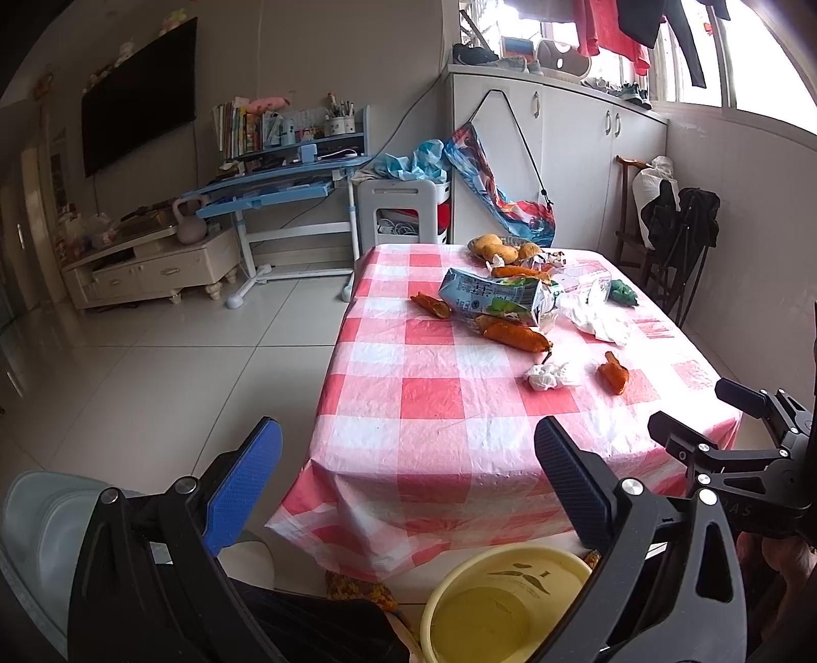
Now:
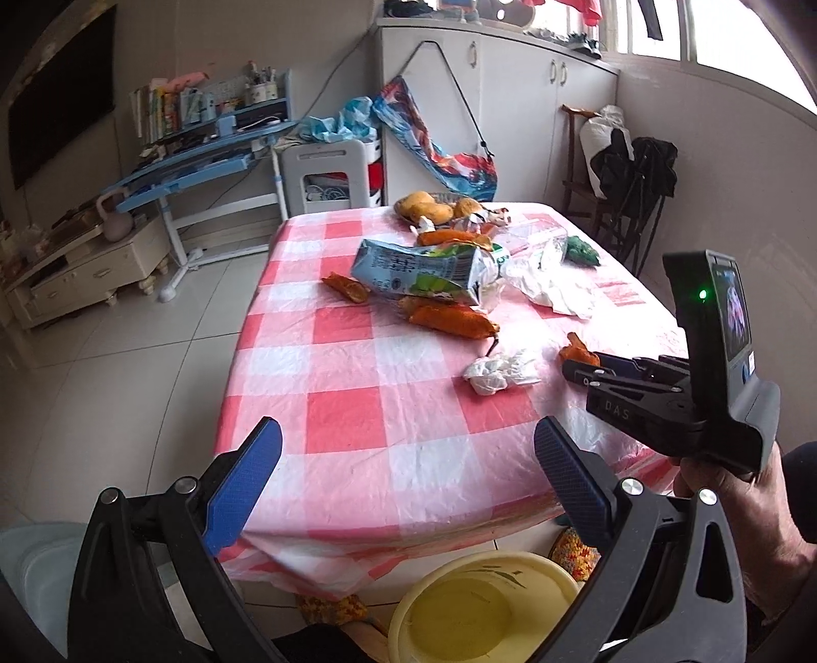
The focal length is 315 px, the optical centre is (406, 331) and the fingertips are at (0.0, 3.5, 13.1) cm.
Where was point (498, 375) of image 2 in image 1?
[550, 375]
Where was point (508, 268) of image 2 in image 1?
[562, 300]
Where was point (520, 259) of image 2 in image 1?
[571, 294]
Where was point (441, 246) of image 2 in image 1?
[512, 278]
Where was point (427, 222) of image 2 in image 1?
[499, 259]
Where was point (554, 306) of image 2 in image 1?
[597, 334]
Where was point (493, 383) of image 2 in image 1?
[546, 381]
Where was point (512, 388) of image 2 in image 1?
[560, 388]
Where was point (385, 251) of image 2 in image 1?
[468, 278]
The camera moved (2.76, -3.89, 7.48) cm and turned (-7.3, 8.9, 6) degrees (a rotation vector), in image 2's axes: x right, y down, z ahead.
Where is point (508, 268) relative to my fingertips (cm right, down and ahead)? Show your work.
In image 1: (562, 300)
Lens distortion: too large to triangulate
Depth ≈ 31.1 cm
Right of the camera ≈ 10.6 cm
Down from the camera ≈ -6.6 cm
Offset = (right, down, depth) − fingertips = (10.6, -6.6, 31.1) − (0.0, 3.5, 13.1) = (10.6, -10.1, 18.0) cm
Is that point where the fingertips would close? no
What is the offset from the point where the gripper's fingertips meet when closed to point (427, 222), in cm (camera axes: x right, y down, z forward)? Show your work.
In image 1: (499, 259)
Lens distortion: too large to triangulate
Depth ≈ 34.6 cm
Right of the camera ≈ 2.4 cm
Down from the camera ≈ -12.6 cm
Offset = (right, down, depth) − fingertips = (2.4, -12.6, 34.6) − (0.0, 3.5, 13.1) = (2.4, -16.1, 21.5) cm
Is that point where the fingertips would close? no
